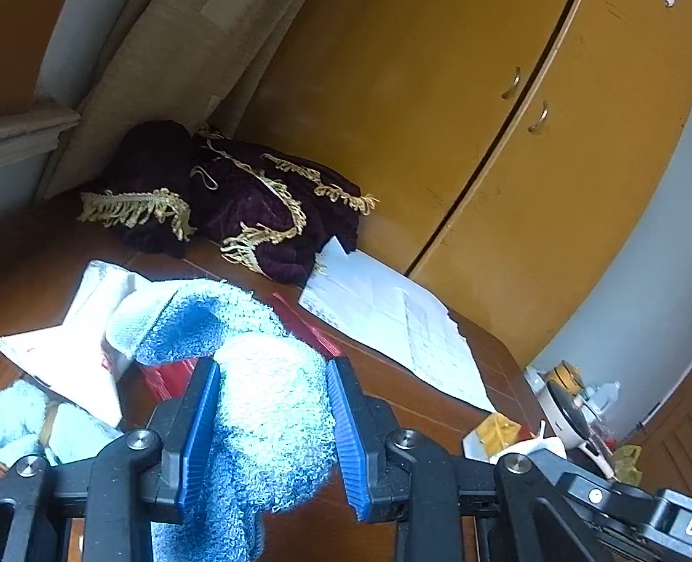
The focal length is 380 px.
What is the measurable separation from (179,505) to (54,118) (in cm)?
27.9

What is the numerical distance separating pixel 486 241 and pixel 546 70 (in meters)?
0.34

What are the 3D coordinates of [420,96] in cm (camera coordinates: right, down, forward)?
(13.4, -29.9, 56.6)

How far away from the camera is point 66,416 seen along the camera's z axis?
12.2 centimetres

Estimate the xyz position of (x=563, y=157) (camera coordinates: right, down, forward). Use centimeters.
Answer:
(42.1, -22.1, 60.3)

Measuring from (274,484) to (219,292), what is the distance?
74 millimetres

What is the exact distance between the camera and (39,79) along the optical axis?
0.585 ft

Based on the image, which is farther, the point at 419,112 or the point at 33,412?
the point at 419,112

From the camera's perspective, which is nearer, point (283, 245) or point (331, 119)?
point (283, 245)

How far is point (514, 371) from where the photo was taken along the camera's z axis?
0.67 meters

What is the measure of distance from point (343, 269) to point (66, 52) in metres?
0.44

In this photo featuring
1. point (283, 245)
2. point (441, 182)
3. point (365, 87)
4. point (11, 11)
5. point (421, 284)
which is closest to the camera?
point (11, 11)

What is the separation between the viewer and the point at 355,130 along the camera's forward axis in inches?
23.01

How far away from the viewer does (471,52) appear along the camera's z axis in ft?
1.76

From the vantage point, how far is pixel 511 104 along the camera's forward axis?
57.6cm

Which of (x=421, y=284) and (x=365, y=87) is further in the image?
(x=421, y=284)

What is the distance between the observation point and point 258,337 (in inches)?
4.88

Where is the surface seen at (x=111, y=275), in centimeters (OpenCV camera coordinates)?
(-14.1, -0.3, 19.9)

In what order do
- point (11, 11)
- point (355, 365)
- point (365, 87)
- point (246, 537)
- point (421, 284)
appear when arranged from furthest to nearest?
point (421, 284) > point (365, 87) > point (355, 365) > point (11, 11) > point (246, 537)

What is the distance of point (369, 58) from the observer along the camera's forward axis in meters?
0.53

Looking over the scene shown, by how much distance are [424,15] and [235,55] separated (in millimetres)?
345

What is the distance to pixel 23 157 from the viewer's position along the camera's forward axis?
187 mm

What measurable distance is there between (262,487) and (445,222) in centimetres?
63.5
